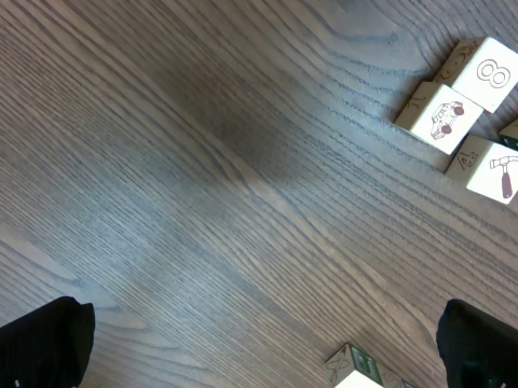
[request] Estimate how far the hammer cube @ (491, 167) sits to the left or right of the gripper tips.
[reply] Right: 14.2 cm
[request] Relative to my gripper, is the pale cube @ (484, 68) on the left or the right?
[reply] Right
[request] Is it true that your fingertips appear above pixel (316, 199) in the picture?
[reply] No
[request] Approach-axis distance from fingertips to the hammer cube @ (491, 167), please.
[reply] Around 12.3 cm
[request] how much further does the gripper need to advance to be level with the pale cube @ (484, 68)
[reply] Around 12.9 cm
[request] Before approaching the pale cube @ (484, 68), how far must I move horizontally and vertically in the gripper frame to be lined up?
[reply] Right: 12.5 cm, up: 5.1 cm
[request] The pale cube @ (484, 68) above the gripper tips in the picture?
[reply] Yes
